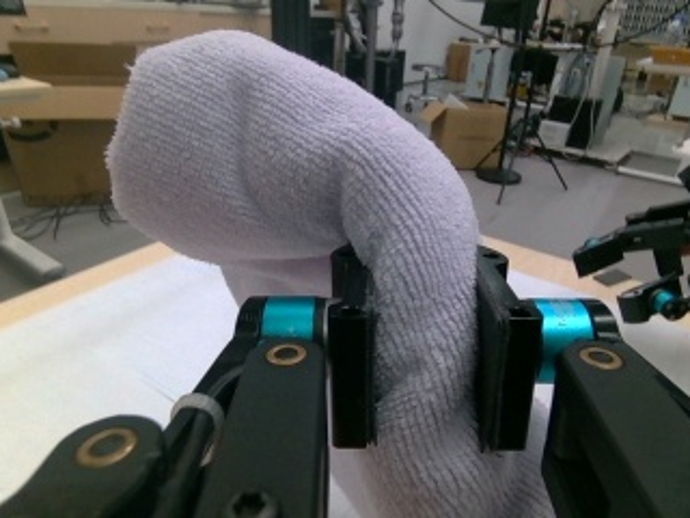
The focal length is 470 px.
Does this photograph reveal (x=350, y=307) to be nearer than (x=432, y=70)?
Yes

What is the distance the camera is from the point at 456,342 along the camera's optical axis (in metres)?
0.083

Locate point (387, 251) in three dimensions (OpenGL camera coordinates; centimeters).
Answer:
(0.8, 0.1, -8.6)

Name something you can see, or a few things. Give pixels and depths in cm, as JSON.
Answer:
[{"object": "towel", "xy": [343, 203], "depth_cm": 9.1}]

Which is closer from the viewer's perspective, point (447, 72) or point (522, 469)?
point (522, 469)

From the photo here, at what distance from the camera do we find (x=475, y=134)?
108.70 inches

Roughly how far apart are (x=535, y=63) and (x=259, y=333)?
12.648 feet

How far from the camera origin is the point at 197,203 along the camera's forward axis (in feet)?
0.326

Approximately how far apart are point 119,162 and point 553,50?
159.60 inches

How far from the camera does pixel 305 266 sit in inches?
4.45

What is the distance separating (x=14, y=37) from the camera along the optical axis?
2127mm

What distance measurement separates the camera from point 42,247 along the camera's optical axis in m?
1.828

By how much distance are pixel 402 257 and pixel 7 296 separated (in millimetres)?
1813

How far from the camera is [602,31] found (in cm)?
322.3

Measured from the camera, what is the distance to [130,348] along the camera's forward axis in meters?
0.363

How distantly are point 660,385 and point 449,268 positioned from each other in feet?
0.123

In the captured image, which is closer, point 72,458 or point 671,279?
point 72,458

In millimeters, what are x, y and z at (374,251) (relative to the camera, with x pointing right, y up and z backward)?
(6, 1, -88)
